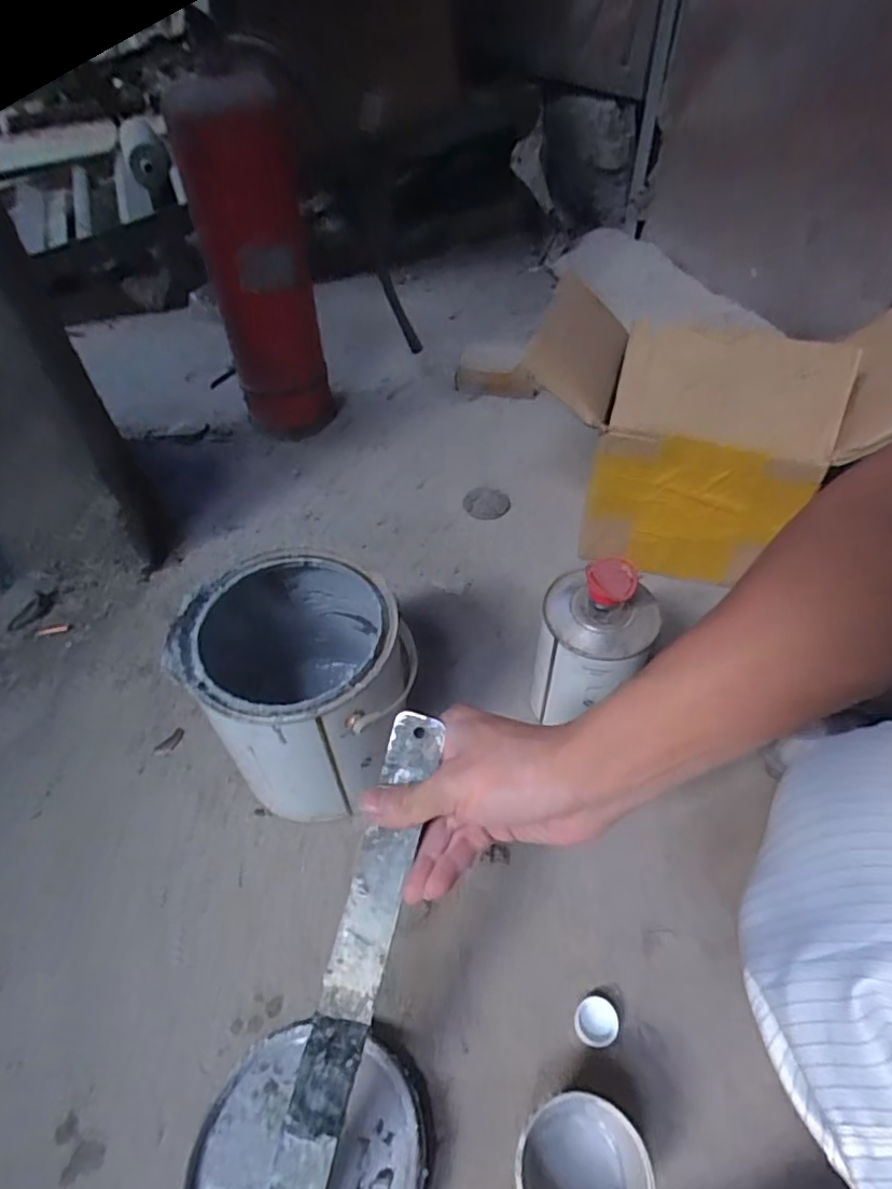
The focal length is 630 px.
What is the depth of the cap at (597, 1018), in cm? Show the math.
Edge pixels: (596, 993), (596, 1049)
Actual size ≈ 4.2 cm
Size in the image = 1049 - 993 = 56 px
Distance from the camera = focal length * actual size / size in the image = 630 * 4.2 / 56 = 47.2 cm
